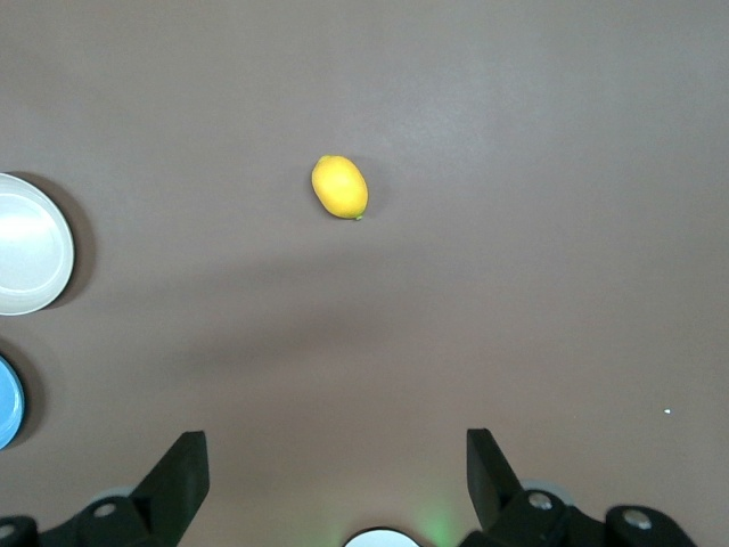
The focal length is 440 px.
Measured left/right from the fingertips, the small bright yellow dimpled lemon sits 22 millimetres to the left.
The camera sees the small bright yellow dimpled lemon at a depth of 550 millimetres.
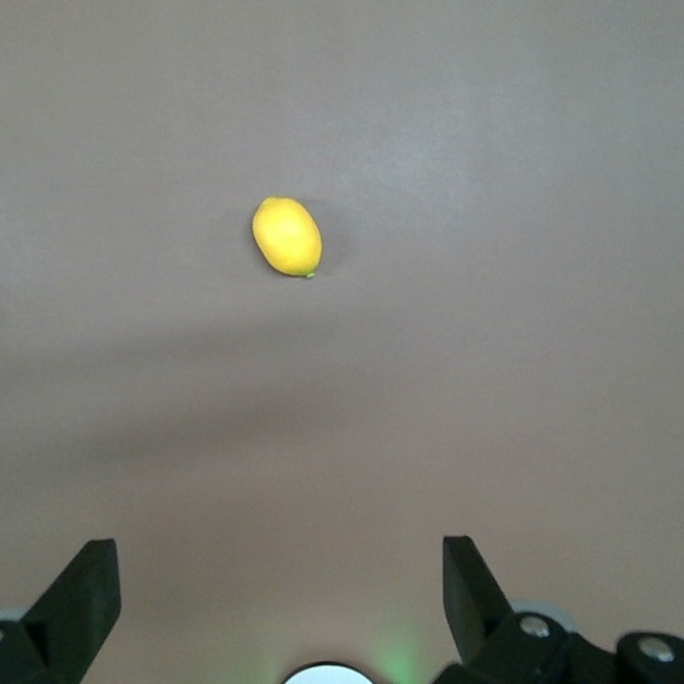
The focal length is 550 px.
The camera sees the small bright yellow dimpled lemon at a depth of 554 millimetres.
